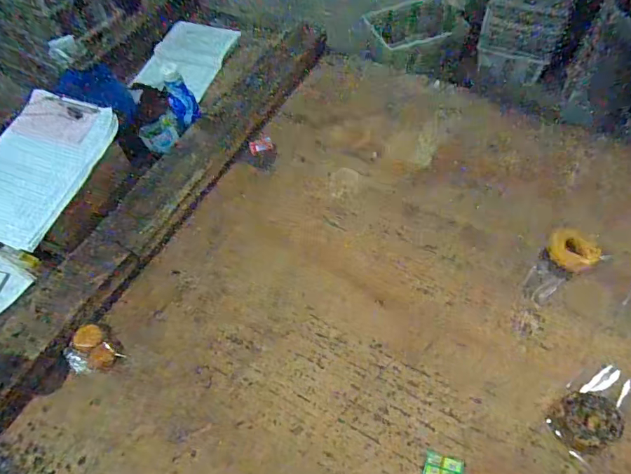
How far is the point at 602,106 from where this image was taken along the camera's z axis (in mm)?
943

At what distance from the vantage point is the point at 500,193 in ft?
3.016

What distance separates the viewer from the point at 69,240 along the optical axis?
2.595 ft

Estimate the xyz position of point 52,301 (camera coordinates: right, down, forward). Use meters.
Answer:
(-0.463, 0.114, 0.778)

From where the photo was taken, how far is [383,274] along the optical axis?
85.4 centimetres

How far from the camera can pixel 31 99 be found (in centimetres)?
89.5

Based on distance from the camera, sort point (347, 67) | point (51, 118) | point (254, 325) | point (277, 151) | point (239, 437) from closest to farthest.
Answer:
point (239, 437)
point (254, 325)
point (51, 118)
point (277, 151)
point (347, 67)

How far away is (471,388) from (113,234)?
0.696 meters

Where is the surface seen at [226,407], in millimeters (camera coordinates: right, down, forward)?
(-147, 282, 732)

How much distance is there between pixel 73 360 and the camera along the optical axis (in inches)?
29.66

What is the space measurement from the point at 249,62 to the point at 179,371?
0.819 metres

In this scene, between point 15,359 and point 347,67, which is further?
point 347,67

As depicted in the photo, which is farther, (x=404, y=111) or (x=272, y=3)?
(x=272, y=3)

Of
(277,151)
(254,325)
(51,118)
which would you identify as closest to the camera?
(254,325)

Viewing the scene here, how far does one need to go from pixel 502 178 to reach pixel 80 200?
2.760 feet

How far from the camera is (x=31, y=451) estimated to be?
0.695m

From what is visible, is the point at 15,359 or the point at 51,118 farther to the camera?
the point at 51,118

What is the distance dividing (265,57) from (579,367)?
1.011 meters

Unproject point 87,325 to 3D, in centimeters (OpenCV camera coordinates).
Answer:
(-40.8, 15.8, 79.0)

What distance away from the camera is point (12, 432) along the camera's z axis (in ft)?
2.306

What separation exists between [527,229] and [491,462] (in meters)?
0.431

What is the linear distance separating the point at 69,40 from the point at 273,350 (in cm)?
82.9

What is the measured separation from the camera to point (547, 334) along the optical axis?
2.493ft
